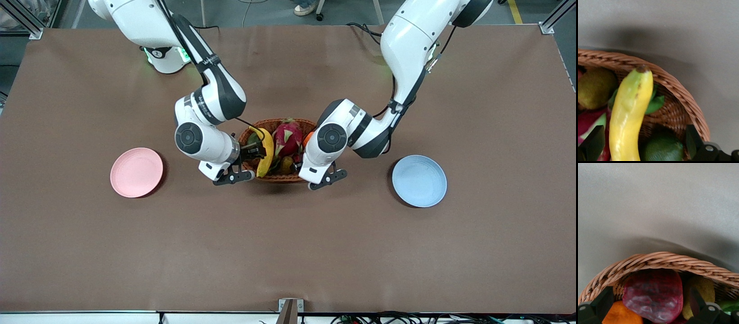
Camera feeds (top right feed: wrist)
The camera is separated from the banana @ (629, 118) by 180 millimeters.
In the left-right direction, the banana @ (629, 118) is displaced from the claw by 19 millimeters left.
